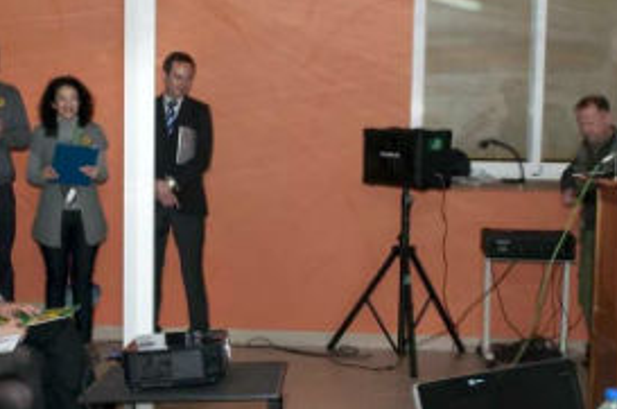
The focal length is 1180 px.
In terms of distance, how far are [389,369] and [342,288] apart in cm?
92

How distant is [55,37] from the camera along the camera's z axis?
715cm

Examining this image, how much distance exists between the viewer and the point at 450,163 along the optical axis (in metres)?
6.55

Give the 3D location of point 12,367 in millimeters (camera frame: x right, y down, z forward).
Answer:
(-914, 500, 3547)

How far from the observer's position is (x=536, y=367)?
193 cm

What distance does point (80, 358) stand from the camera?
3.93 meters

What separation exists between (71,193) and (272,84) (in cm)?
148

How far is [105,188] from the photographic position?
7.20 meters

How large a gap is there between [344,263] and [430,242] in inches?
20.6

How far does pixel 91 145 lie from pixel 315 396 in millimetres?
1917

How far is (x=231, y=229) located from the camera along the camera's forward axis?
7.18 m

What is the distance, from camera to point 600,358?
424 centimetres

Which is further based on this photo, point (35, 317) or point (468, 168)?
point (468, 168)

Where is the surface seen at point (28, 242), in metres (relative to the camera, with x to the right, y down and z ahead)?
(-1.75, 0.24, 7.25)

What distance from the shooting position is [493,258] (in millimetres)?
6687

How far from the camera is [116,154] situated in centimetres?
742

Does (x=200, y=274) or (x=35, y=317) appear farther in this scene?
(x=200, y=274)

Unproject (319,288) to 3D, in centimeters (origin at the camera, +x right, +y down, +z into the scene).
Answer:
(7, 51, 716)

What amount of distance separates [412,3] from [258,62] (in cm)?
96

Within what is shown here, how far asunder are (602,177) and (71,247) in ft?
10.2

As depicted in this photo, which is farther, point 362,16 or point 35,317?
point 362,16
